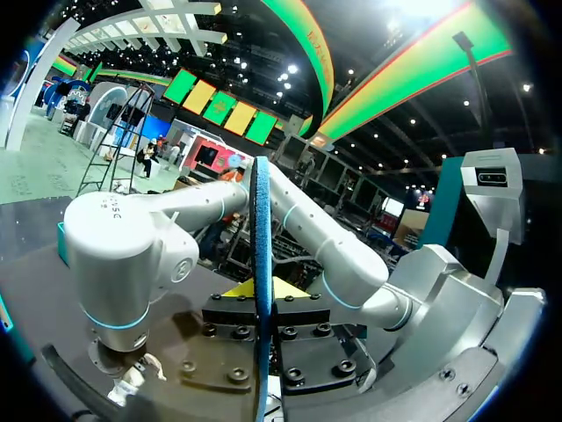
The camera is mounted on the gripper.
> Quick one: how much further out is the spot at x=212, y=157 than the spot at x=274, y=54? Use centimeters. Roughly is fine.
244 centimeters
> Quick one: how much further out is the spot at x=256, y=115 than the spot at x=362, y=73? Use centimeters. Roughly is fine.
313 centimeters
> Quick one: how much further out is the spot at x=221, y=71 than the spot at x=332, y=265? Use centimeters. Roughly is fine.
521 centimeters
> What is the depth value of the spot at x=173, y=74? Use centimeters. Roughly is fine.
581 centimeters
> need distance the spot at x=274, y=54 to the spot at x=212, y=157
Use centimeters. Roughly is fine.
419 centimeters
